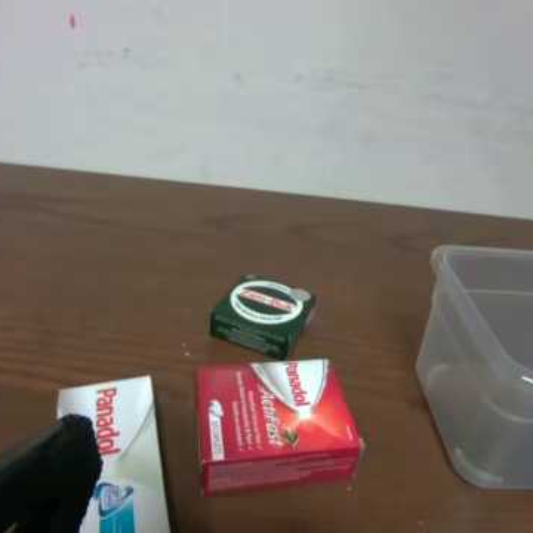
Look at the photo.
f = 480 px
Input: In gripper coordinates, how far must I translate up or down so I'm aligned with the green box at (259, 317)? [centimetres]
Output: 11.7 centimetres down
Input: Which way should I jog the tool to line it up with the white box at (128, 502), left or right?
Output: Left
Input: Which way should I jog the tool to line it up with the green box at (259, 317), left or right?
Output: Left
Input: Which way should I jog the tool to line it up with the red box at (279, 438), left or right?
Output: Left
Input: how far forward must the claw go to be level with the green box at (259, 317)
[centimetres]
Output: 23.3 centimetres
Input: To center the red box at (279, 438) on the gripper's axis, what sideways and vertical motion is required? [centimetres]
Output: 1.9 centimetres left, then 12.6 centimetres down
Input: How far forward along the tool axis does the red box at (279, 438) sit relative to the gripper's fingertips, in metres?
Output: 0.123 metres
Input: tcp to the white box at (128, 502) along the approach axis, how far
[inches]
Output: 3.1 inches
